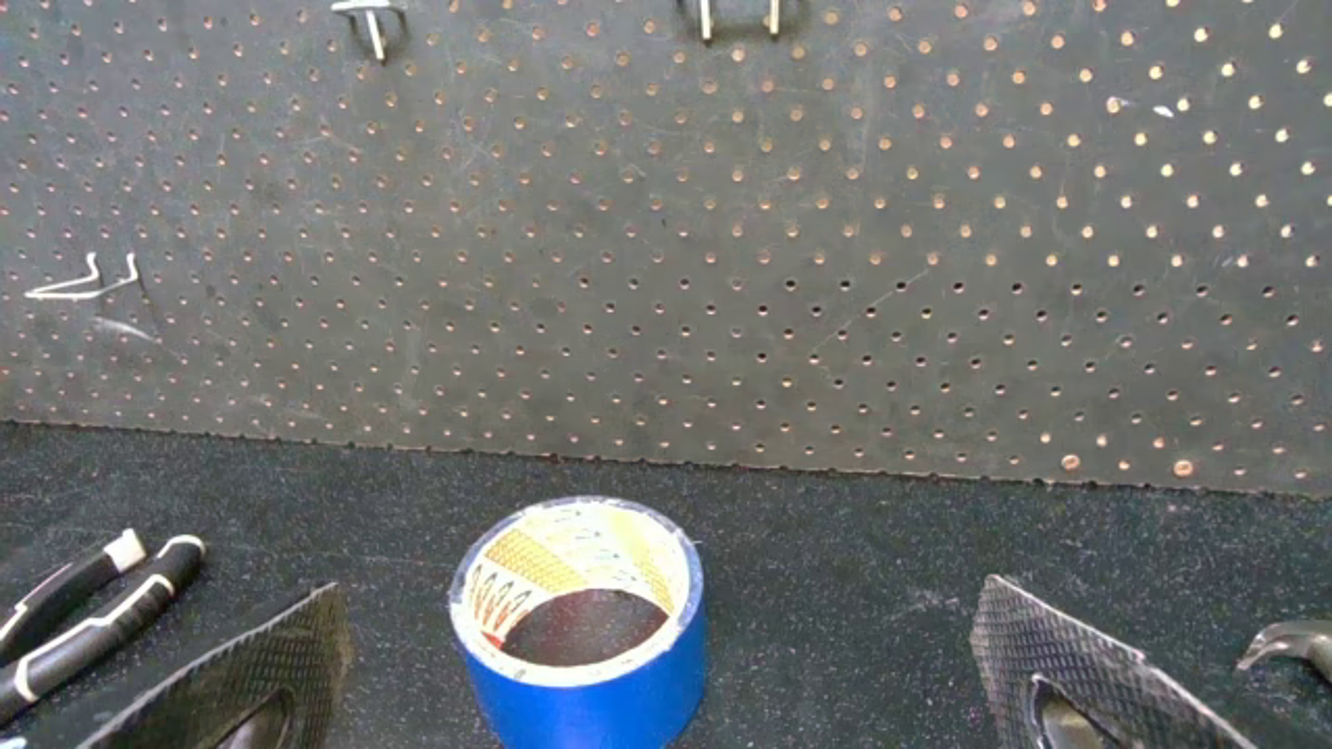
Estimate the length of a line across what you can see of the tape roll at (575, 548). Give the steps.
True span ≈ 8.6 cm
Opposite edges: (452, 623), (704, 623)
Span in pixels = 704 - 452 = 252 px
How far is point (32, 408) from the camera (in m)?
0.453
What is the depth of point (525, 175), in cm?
33.0
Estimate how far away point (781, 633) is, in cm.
28.0
